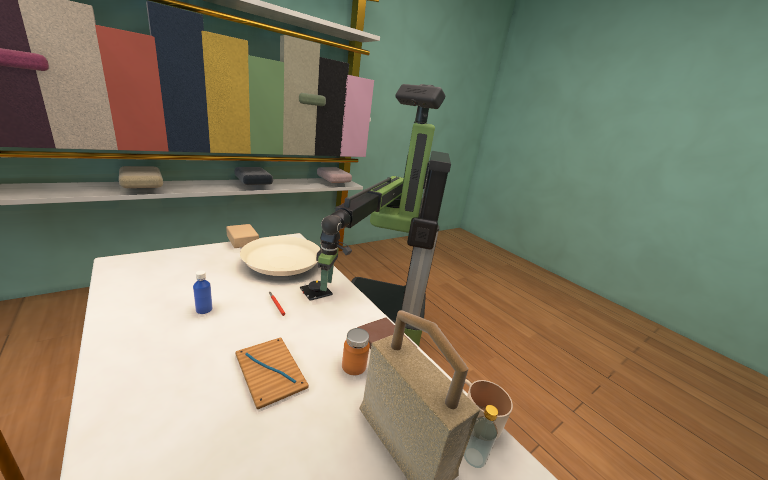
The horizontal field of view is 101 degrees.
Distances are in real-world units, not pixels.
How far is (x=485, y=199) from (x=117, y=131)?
377.7 centimetres

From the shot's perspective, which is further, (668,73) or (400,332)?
(668,73)

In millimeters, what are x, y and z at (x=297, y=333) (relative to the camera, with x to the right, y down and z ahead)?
(-291, 315, 1075)

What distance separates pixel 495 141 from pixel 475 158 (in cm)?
34.1

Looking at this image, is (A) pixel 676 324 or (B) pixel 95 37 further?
(A) pixel 676 324

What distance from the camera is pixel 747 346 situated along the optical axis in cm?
250.7

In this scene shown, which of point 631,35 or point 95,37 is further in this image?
point 631,35

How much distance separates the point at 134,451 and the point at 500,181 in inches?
161.60

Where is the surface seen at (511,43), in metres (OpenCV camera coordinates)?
(1.482, -2.284, 3.709)

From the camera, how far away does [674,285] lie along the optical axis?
2815 millimetres

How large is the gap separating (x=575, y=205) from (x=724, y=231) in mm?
1124

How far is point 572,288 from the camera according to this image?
132.58 inches

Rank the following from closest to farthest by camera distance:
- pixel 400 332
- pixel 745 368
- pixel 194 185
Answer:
1. pixel 400 332
2. pixel 194 185
3. pixel 745 368

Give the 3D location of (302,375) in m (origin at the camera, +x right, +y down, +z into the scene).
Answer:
(-0.230, 0.383, 0.902)

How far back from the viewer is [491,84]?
3907mm

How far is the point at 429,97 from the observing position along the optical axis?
143.4 cm

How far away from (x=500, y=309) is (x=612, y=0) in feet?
9.802

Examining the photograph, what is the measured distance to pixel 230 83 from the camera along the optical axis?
2.040 m

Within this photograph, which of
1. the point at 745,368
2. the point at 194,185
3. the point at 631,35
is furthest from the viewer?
the point at 631,35

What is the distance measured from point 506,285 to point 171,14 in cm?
329.4

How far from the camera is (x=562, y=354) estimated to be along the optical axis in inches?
92.62

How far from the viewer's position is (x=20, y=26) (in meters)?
1.476

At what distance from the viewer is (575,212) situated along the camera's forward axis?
338.9cm
